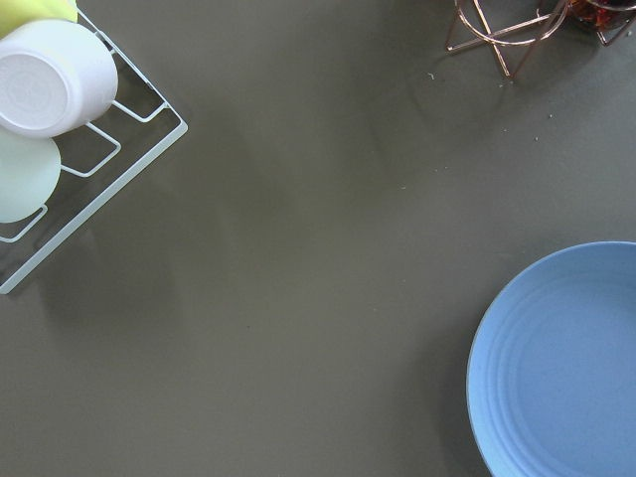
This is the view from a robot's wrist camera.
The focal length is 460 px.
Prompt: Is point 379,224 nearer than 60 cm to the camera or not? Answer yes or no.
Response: Yes

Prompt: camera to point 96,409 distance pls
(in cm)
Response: Roughly 39.7 cm.

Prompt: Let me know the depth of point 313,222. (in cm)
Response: Somewhere near 40.4 cm.

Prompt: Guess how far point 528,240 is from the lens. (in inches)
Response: I'd estimate 15.2 in.

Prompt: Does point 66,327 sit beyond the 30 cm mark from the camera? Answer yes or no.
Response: Yes

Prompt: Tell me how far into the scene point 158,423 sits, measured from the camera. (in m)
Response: 0.390 m or so.

